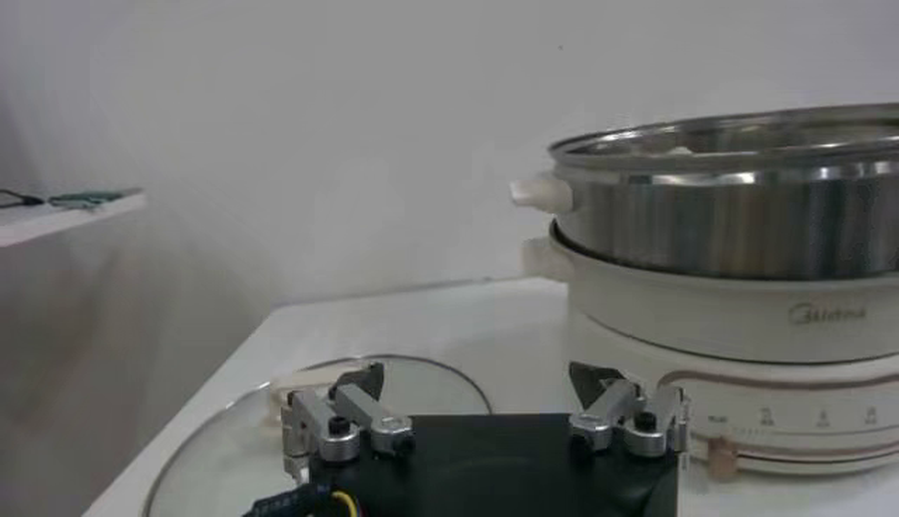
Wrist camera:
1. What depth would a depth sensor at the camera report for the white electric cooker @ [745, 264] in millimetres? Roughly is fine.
264 millimetres
